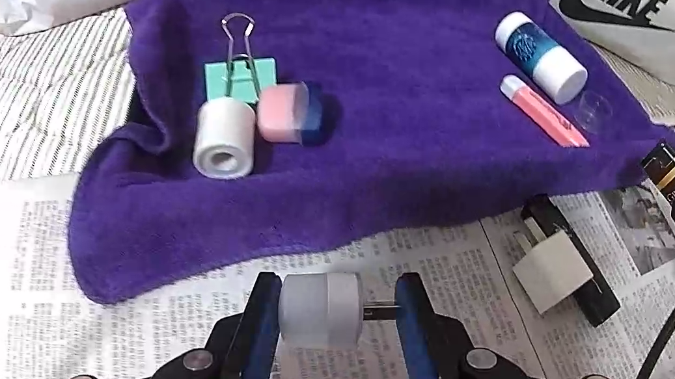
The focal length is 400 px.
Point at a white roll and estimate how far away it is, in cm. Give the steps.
Position in the image: (222, 155)
Endpoints: (196, 136), (253, 139)
Size in the image = √((253 - 196)² + (139 - 136)²) = 57 px
Real size ≈ 2.7 cm
Distance = focal length · real size / size in the image = 400 · 2.7 / 57 = 18.9 cm
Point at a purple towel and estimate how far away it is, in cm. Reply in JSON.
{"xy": [428, 145], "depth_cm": 22.3}
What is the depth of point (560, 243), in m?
0.166
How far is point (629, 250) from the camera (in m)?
0.197
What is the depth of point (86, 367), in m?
0.133
